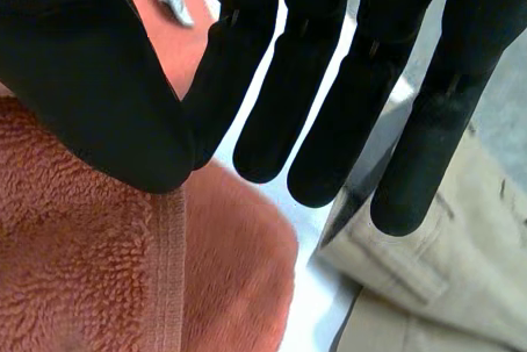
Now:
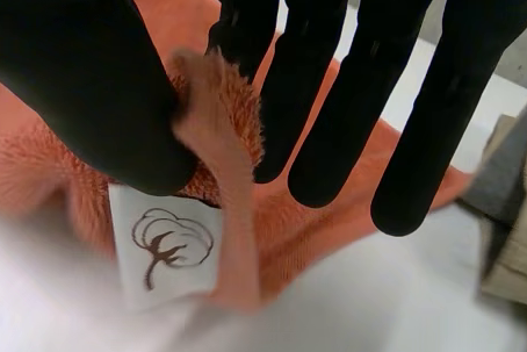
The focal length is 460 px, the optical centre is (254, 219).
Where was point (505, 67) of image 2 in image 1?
hidden
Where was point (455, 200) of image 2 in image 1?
hidden
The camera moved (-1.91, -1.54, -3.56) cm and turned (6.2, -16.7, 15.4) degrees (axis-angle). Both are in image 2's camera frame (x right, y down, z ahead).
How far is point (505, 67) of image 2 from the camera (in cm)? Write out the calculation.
Same point in image 1: hidden, so can't triangulate
Depth ≈ 56.1 cm
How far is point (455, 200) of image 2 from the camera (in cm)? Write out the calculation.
Same point in image 1: hidden, so can't triangulate
Depth ≈ 33.4 cm
